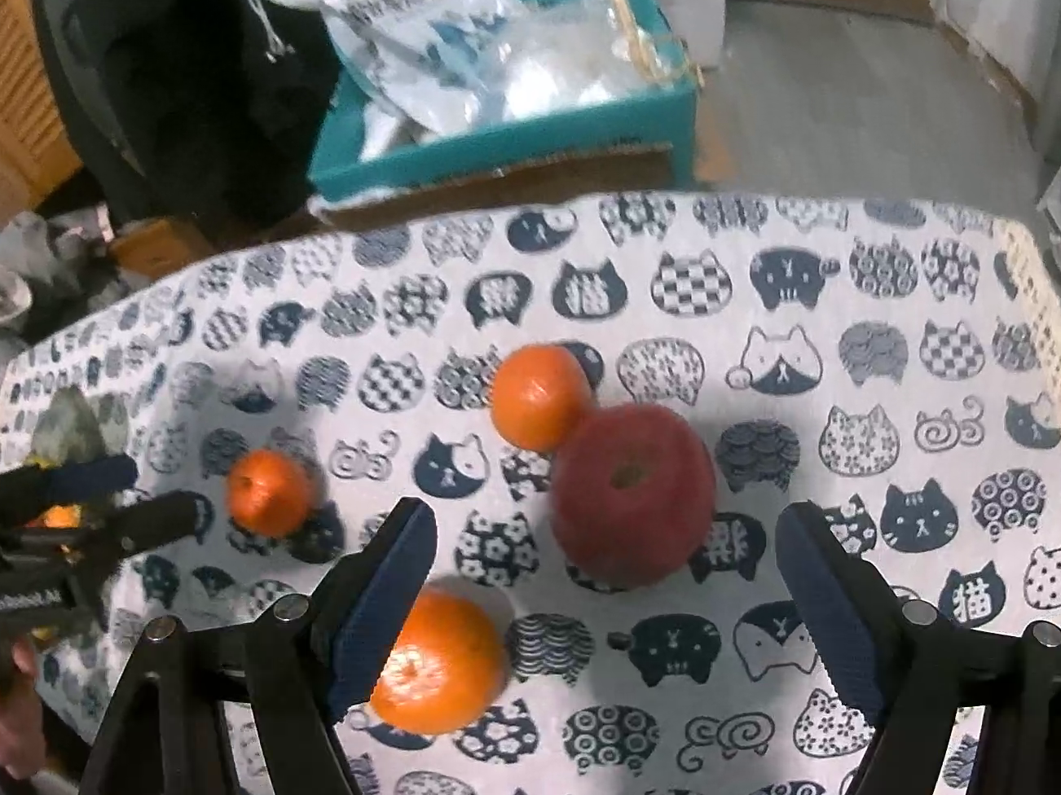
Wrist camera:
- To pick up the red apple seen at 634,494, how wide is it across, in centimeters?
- My estimate is 6.3 cm.
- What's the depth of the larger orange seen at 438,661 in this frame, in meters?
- 0.159 m from the camera.
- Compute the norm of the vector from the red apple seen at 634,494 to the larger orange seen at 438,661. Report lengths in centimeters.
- Roughly 9.8 cm in a straight line.
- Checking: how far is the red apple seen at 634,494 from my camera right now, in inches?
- Maybe 6.9 in.
